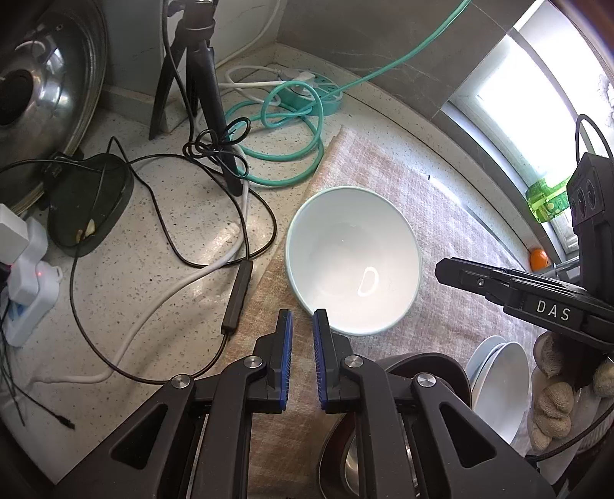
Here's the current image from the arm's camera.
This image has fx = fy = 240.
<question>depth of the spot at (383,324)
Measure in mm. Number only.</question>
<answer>156</answer>
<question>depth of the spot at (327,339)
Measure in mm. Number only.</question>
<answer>93</answer>
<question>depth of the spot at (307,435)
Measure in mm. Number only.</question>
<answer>162</answer>
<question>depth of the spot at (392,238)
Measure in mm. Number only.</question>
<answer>188</answer>
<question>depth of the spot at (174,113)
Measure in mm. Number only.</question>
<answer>234</answer>
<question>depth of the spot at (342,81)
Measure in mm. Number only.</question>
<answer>369</answer>
